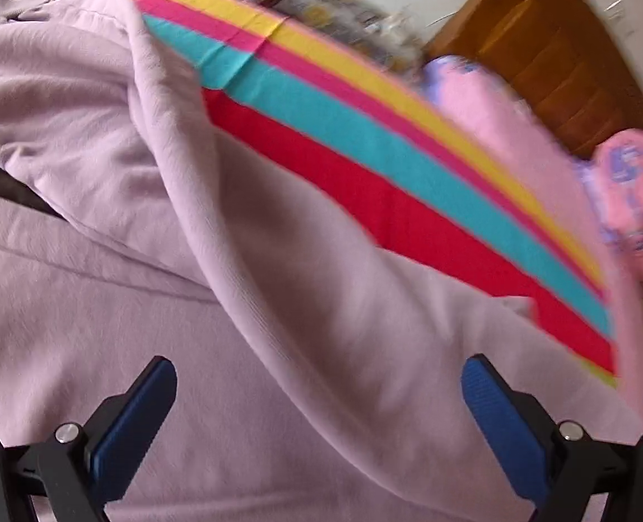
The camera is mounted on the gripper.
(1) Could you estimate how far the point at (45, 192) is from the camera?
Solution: 11.4 cm
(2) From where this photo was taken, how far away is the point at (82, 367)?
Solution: 10.5 cm
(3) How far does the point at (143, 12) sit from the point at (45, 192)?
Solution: 16.4 cm
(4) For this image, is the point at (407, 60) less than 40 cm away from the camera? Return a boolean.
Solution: false
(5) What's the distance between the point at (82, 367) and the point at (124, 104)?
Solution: 13.1 cm
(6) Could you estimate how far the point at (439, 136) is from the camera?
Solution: 28.4 cm
